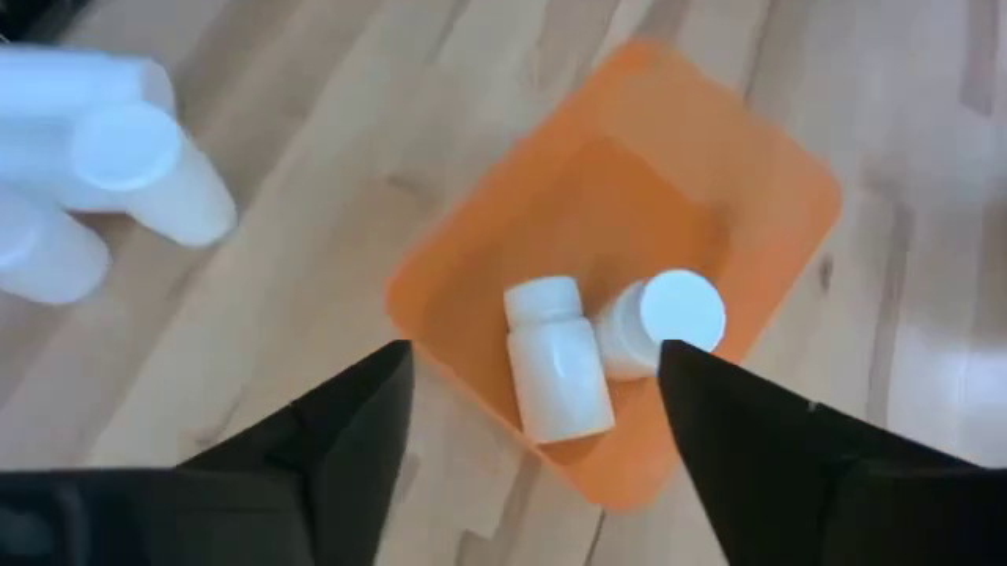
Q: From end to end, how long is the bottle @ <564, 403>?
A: 6.9cm
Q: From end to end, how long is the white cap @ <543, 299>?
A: 3.3cm
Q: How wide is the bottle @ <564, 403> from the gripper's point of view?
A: 3.7cm
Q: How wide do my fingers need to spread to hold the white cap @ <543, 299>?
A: 2.0cm
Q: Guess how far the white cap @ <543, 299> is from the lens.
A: 22.8cm
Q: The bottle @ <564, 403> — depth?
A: 21.5cm
